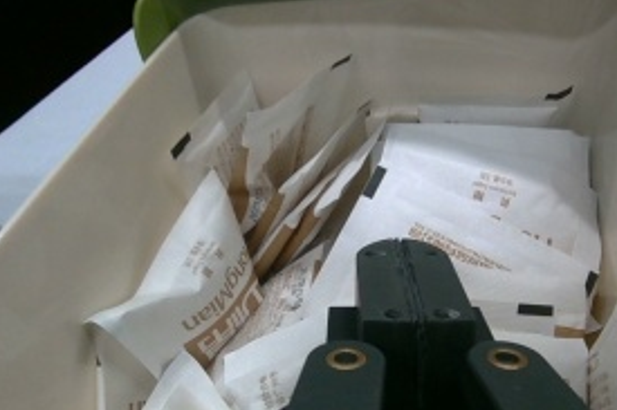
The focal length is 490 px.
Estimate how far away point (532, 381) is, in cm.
6.7
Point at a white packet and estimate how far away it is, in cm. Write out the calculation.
Pixel: (196, 301)
Endpoints: (137, 356), (238, 233)
Span in pixels = sqrt((238 - 137)^2 + (356 - 233)^2) = 159 px
True span: about 4.6 cm
Depth = focal length * true span / span in pixels = 490 * 4.6 / 159 = 14.2 cm
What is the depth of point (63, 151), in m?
0.35
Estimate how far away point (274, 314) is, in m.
0.14
